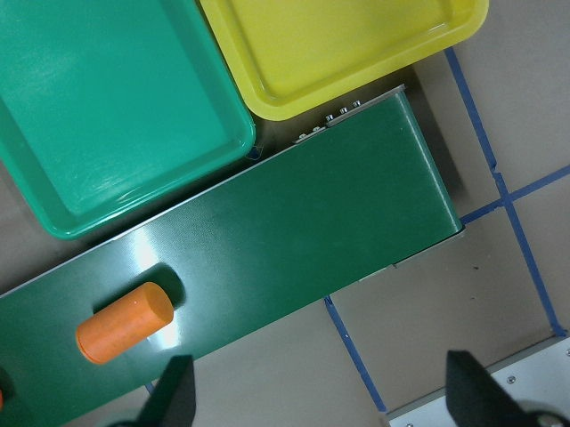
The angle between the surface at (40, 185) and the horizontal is 59°.
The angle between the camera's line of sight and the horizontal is 79°.
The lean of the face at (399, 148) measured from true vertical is 89°.
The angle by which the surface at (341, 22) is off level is 1°.
